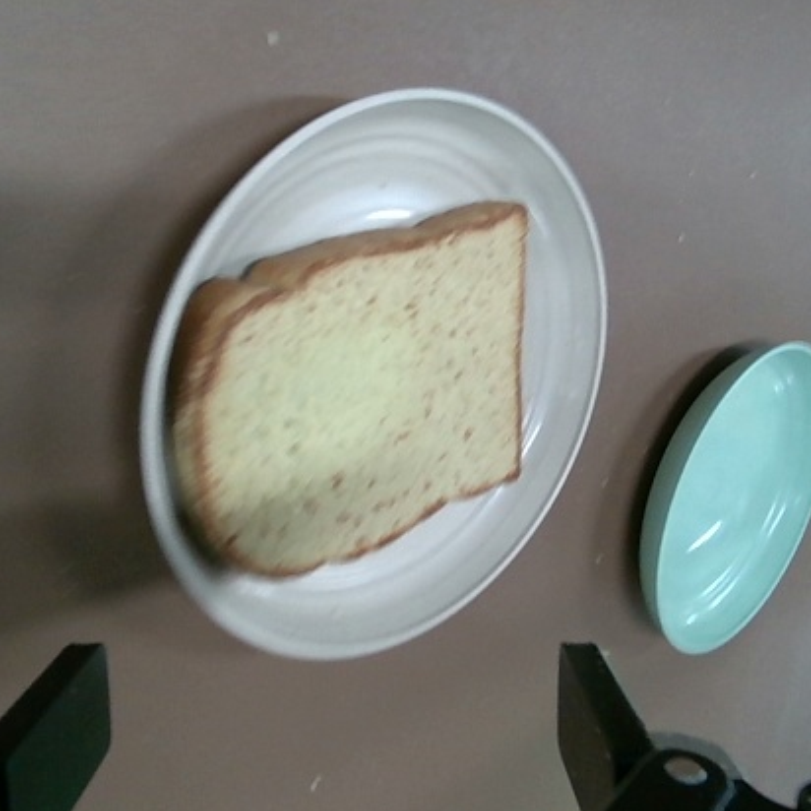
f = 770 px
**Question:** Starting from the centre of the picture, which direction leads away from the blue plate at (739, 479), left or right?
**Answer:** left

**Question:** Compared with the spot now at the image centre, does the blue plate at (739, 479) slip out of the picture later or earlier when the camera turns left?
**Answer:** earlier

